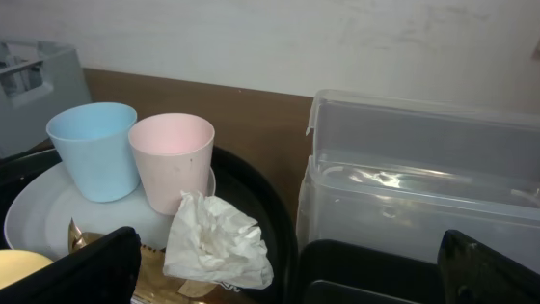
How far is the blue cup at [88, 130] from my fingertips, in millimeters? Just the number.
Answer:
316
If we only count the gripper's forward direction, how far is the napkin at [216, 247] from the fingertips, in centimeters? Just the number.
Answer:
9.7
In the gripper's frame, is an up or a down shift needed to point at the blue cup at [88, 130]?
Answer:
down
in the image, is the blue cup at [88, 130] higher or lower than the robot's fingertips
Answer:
higher
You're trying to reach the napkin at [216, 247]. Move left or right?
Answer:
left
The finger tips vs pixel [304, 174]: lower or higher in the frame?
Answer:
lower
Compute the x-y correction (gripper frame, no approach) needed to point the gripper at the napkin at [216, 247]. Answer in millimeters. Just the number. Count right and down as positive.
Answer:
-52, 99
